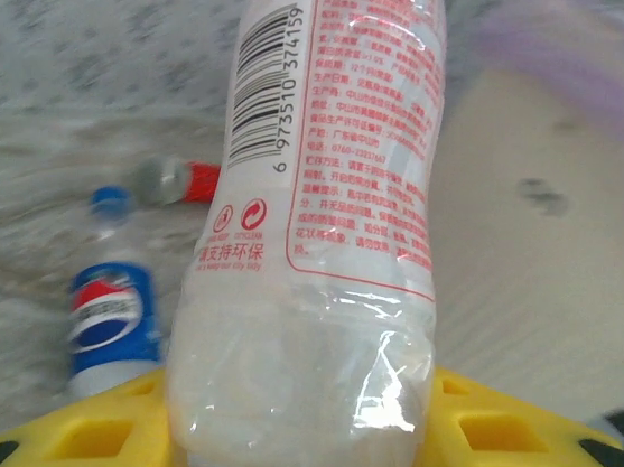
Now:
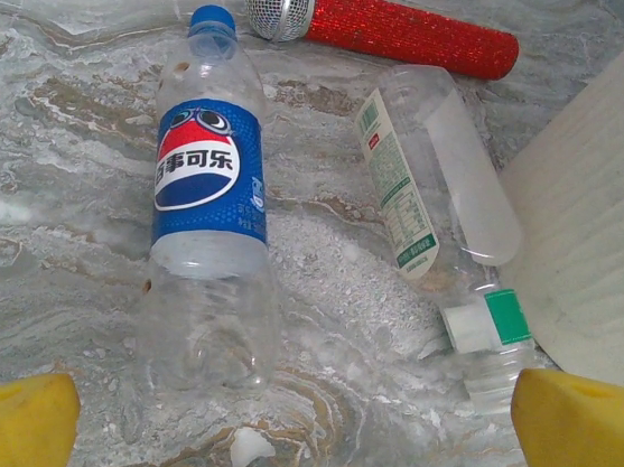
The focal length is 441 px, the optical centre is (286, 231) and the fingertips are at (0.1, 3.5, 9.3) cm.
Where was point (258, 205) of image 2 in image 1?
[151, 338]
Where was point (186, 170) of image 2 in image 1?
[95, 319]
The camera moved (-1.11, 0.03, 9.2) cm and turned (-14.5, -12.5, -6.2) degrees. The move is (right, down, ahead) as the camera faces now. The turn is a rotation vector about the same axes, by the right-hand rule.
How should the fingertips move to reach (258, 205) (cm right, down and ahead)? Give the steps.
Same point in image 1: (151, 338)
Lens distortion: small
Corrected for the turn = (151, 338) rotated by (14.5, 12.5, 6.2) degrees = (249, 213)
Shift in x = 249 − 258 = -9 px, too small to triangulate
Estimated depth ≈ 21.4 cm
Right of the camera = (x − centre x) × depth ÷ focal length = (258 − 286) × 21.4 ÷ 441 = -1.4 cm
Down from the camera = (y − centre y) × depth ÷ focal length = (205 − 231) × 21.4 ÷ 441 = -1.3 cm
Offset = (right, down, depth) − fingertips = (-1.4, -1.3, 21.4) − (0.1, 3.5, 9.3) = (-1.5, -4.8, 12.1) cm
Is that point where the fingertips would close? no
